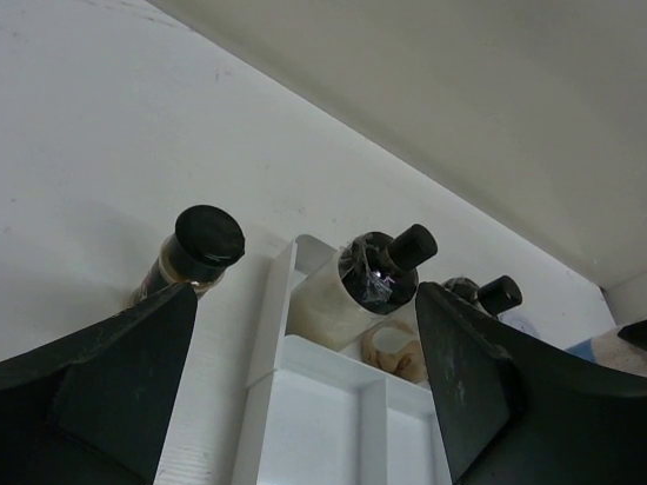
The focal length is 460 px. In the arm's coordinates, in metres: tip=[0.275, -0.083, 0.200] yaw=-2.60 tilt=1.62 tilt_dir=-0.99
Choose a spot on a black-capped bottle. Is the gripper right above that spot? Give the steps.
Black-capped bottle: at (194, 250)
Going straight down, the gripper lands at: (122, 454)
Offset right in the picture ≈ -0.015 m (as if seen from straight overhead; perspective puts the point's pixel right of the landing spot)
Offset up in the picture ≈ 0.074 m
Picture right, in the arm's axes = (cos(yaw), sin(yaw)) = (cos(-2.60), sin(-2.60)) = (-0.857, -0.516)
Picture up, in the arm's axes = (-sin(yaw), cos(yaw)) = (0.516, -0.857)
Move = offset right × picture right + offset up × picture up = -0.015 × (-0.857, -0.516) + 0.074 × (0.516, -0.857) = (0.051, -0.056) m
Target = tip + move = (0.275, -0.083) + (0.051, -0.056) = (0.326, -0.139) m
Distance to move = √(0.051² + (-0.056)²) = 0.076 m
Lined up (within 0.02 m)? 0.076 ≥ 0.02, so no
